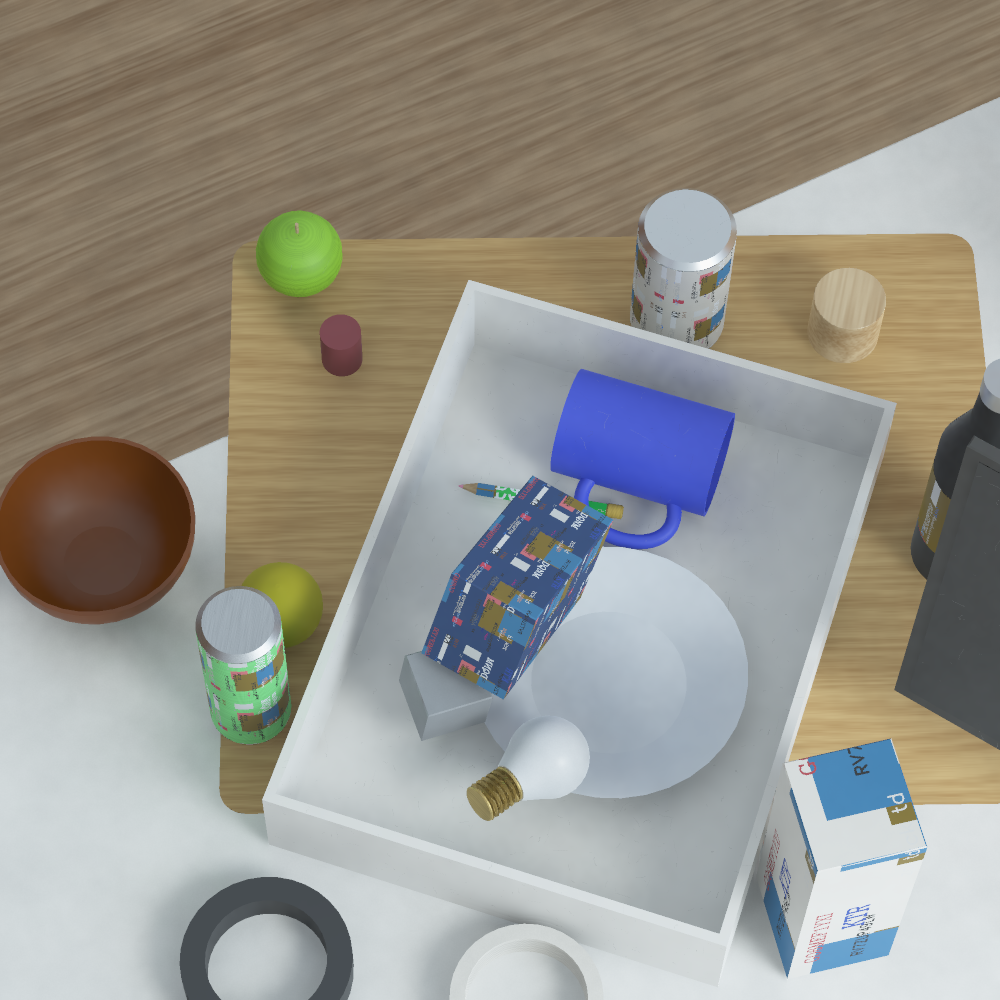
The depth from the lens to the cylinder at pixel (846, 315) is 2.11 m.
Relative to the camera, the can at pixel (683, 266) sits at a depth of 2.04 m.
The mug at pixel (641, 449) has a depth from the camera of 2.04 m.
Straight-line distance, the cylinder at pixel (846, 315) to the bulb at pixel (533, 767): 0.41 m.
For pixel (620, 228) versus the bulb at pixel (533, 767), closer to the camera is the bulb at pixel (533, 767).
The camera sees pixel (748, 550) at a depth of 2.08 m.
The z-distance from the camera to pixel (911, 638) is 1.87 m.
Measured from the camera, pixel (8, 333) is 2.92 m away.
